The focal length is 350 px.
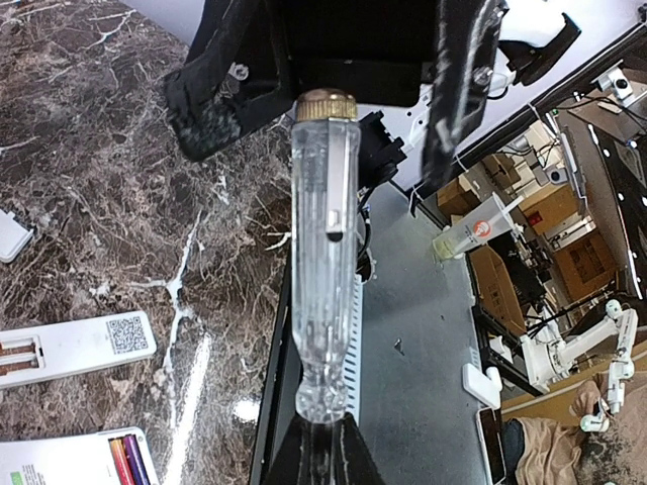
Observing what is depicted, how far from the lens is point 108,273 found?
0.837ft

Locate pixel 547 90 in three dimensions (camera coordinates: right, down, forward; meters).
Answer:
(0.476, -0.314, 0.552)

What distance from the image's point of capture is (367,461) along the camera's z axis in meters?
0.065

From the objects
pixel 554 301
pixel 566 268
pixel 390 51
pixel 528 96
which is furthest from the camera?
pixel 566 268

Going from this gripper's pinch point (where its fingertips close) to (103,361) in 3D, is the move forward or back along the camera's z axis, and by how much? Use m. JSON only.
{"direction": "forward", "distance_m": 0.109}

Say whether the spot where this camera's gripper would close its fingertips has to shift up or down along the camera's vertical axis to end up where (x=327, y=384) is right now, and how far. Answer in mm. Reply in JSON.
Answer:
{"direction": "up", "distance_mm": 21}

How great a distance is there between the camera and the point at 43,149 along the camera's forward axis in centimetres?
25.4

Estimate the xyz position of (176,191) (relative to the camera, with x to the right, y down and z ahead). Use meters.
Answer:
(-0.148, -0.056, 0.349)

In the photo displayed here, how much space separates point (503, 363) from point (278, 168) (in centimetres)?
64.3

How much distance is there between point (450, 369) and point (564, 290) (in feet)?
15.865

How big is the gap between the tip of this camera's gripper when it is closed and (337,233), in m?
0.060

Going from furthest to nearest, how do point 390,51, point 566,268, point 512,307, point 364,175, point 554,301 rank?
point 566,268
point 554,301
point 512,307
point 364,175
point 390,51

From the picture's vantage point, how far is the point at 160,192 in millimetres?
332

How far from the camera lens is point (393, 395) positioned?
414 millimetres

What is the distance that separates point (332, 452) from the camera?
7.5cm

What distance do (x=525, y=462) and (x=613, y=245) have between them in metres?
5.233

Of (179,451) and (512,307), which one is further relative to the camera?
(512,307)

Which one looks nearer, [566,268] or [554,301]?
[554,301]

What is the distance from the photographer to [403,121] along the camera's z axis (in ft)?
1.394

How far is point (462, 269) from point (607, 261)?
16.575 feet

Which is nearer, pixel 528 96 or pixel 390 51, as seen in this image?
pixel 390 51

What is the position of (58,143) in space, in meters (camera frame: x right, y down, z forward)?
(-0.253, -0.098, 0.267)

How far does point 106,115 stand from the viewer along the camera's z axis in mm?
325

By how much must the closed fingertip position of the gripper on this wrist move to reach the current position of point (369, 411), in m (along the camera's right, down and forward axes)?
(0.061, 0.142, 0.278)

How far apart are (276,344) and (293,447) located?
277 millimetres

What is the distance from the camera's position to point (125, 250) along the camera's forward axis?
0.277 m

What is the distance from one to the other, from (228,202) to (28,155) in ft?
0.756
